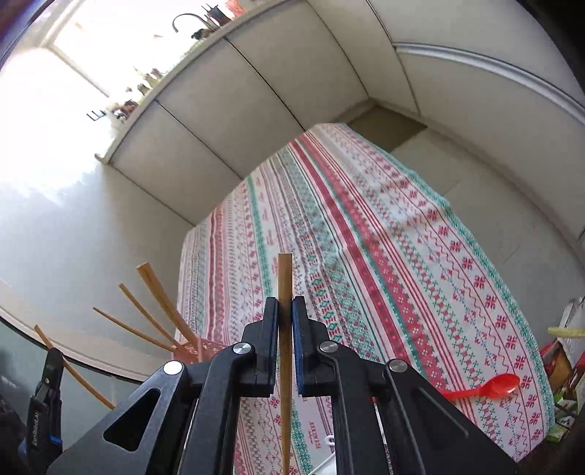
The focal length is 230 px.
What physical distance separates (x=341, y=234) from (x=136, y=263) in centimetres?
77.9

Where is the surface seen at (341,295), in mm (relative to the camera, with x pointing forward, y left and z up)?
(296, -76, -66)

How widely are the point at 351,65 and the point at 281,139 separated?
21.14 inches

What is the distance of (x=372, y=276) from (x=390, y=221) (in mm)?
84

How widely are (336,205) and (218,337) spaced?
32.3cm

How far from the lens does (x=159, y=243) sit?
2.994 feet

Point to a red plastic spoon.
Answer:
[490, 389]

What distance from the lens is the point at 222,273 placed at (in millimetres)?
485

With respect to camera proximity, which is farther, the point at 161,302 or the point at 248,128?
the point at 248,128

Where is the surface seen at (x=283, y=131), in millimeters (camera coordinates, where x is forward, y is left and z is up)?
(984, 10, 558)

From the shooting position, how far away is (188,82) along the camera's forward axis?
0.697 m

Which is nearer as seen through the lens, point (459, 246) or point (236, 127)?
point (459, 246)

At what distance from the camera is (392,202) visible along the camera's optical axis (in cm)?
32.0

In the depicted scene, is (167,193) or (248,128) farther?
(167,193)

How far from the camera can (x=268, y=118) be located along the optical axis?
36.21 inches

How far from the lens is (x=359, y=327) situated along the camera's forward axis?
0.852ft

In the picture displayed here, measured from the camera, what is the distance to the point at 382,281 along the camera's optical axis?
0.886ft

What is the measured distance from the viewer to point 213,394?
0.050m
